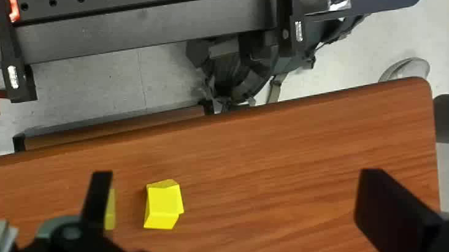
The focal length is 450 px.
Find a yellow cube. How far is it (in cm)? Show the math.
Pixel: (163, 203)
Endpoints: (163, 229), (165, 180)
Size in pixels = sqrt((165 - 163)**2 + (229 - 180)**2) = 49 px
Real size ~ 5.0 cm
Depth = focal length * real size / size in pixels = 450 * 5.0 / 49 = 45.9 cm
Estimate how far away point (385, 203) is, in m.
0.141
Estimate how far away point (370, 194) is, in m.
0.152
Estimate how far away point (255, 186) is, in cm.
50.5
